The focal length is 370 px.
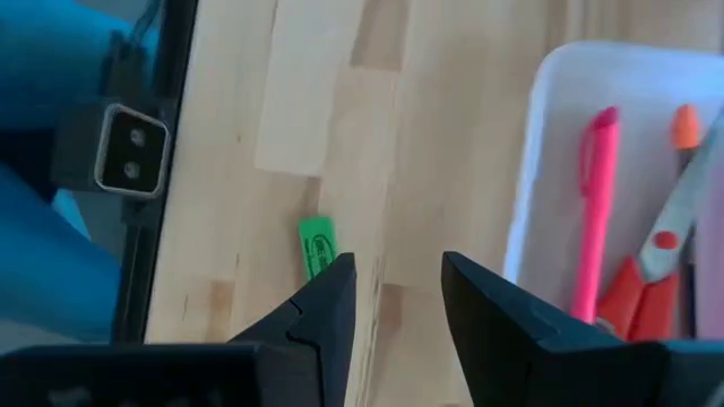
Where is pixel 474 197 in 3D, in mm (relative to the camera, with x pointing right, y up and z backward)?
(61, 5, -211)

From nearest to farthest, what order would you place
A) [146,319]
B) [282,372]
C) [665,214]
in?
[282,372] < [665,214] < [146,319]

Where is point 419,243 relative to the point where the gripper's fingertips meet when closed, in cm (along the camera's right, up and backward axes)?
(1.8, -0.3, -10.3)

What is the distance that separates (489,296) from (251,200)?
0.175 m

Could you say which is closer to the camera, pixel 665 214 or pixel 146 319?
pixel 665 214

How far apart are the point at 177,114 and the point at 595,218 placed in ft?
0.827

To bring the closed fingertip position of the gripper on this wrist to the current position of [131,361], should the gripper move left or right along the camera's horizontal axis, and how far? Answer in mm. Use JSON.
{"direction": "left", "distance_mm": 33}

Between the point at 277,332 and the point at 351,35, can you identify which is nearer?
the point at 277,332

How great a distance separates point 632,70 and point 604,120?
0.091 ft

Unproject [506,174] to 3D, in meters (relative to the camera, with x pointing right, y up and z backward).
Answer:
(0.079, 0.018, -0.211)

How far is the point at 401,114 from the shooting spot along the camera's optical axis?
217mm

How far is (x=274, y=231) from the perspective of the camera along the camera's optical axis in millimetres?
218

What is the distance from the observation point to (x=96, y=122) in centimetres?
17.2

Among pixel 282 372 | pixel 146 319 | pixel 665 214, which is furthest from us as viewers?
pixel 146 319

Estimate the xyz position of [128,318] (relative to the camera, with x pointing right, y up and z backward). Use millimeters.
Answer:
(-146, -68, -220)

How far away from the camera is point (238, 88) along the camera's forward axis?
225mm

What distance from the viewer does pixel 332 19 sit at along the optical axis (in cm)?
22.3

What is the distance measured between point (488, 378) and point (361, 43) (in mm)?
200

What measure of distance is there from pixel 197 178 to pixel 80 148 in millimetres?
61

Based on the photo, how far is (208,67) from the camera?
0.227 meters

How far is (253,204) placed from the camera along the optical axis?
220 mm

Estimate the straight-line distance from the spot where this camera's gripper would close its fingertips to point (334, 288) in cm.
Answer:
3.5

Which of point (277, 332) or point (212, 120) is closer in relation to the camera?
point (277, 332)

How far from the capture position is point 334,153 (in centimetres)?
21.9

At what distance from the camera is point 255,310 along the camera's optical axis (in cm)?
21.6

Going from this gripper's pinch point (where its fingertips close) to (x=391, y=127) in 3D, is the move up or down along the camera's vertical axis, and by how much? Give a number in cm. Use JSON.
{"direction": "up", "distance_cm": 6.5}

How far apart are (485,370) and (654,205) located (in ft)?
0.613
